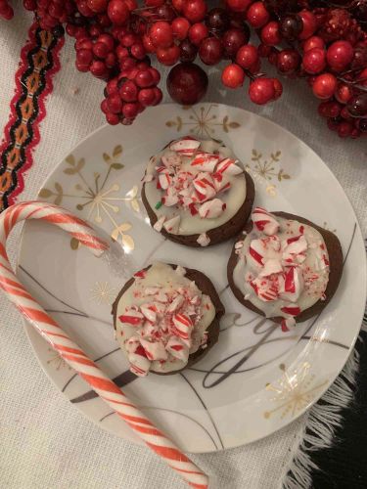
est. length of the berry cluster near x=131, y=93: 2.9 cm
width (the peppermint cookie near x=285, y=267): 4.8 cm
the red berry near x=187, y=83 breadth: 1.8 cm
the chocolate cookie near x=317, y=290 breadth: 5.2 cm
